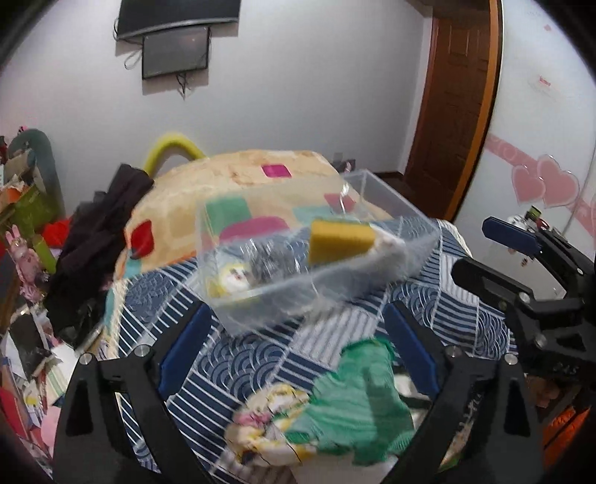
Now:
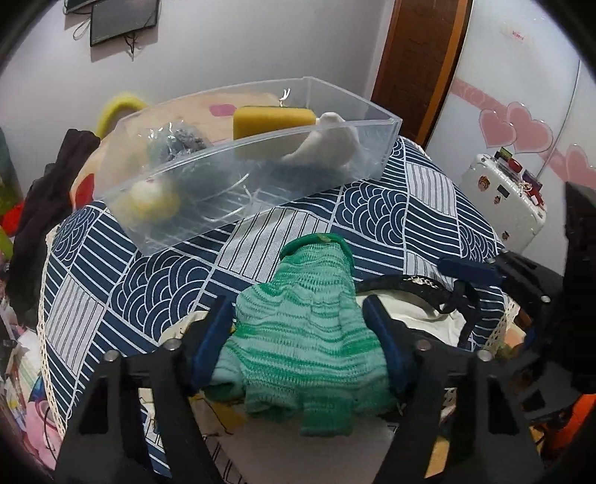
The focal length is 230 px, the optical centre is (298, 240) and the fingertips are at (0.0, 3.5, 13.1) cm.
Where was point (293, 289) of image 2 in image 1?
[354, 378]
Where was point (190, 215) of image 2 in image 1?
[270, 306]
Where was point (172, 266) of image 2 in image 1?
[253, 345]
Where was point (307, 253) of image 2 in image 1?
[363, 352]
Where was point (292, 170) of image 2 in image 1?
[352, 275]
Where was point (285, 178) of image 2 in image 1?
[345, 279]
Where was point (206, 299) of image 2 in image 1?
[283, 374]
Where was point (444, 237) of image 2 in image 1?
[464, 324]
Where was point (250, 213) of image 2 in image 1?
[317, 307]
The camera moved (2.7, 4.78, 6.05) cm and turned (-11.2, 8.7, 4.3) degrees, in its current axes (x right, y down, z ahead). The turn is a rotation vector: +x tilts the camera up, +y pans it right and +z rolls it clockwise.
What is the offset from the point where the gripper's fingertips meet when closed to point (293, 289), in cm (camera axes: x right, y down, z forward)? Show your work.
Match in image 1: (354, 378)
Lens distortion: too large to triangulate
Depth ~ 11.1 cm
Right of the camera = (x - centre x) * depth / focal length = (293 - 298) * 11.1 / 230 = -0.2 cm
Down from the camera = (y - centre y) * depth / focal length = (289 - 240) * 11.1 / 230 = 2.4 cm
From the fingertips = (right, down, depth) - fingertips = (-0.2, 2.4, 11.1) - (0.0, 3.5, 13.1) = (-0.2, -1.1, -2.0) cm
Between the fingers? maybe
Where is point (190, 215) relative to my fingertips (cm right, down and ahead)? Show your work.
Match in image 1: (270, 306)
Lens distortion: too large to triangulate
Depth ~ 15.1 cm
Right of the camera ~ -7.7 cm
Down from the camera ~ -1.8 cm
From the fingertips = (right, down, depth) - fingertips = (-7.7, -1.8, 15.1) - (0.0, 3.5, 13.1) = (-7.7, -5.3, 2.0) cm
Between the fingers? no
